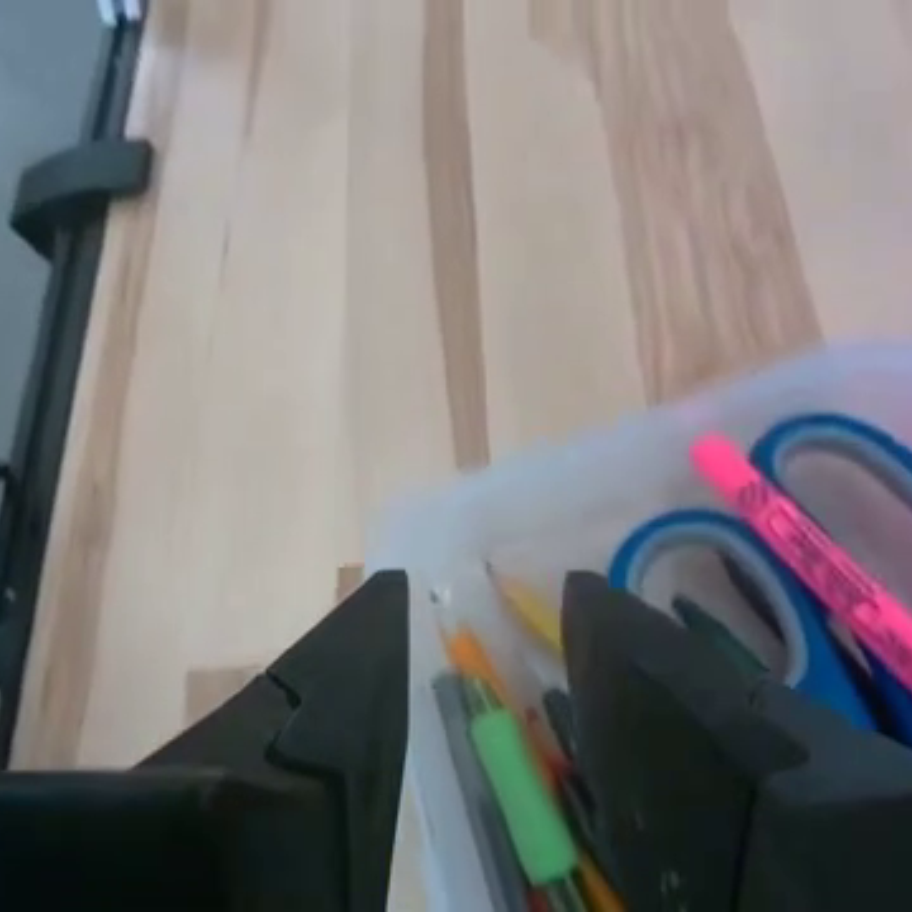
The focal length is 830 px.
If this photo were turned upside down, which would then appear lower in it: the pink marker at pixel (x=852, y=609) or the green pen at pixel (x=513, y=786)?
=> The pink marker.
Which side should I shove the pink marker at pixel (x=852, y=609) from, left or right, so it slides out of the frame across the more distant side edge?
=> Right.
Sweeping upward from the bottom border of the picture, would the pink marker at pixel (x=852, y=609) be reached before the green pen at pixel (x=513, y=786)?
=> No.
If I exchange the positions of the green pen at pixel (x=513, y=786) and the pink marker at pixel (x=852, y=609), which way does the green pen at pixel (x=513, y=786) travel in this photo, left or right?
=> Right.
